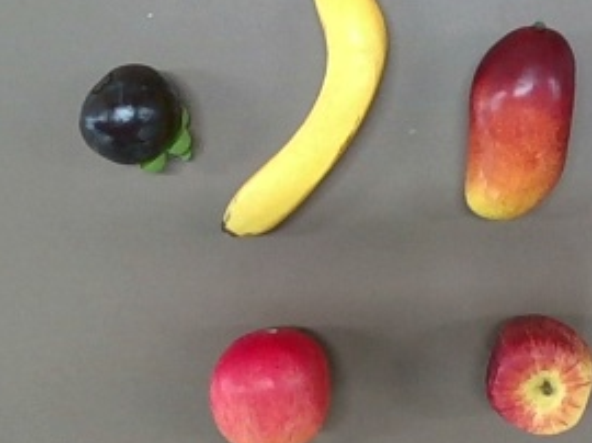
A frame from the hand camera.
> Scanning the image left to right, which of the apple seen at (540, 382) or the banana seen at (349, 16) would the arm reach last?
the apple
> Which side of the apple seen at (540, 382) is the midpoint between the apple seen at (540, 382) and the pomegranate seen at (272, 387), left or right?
left
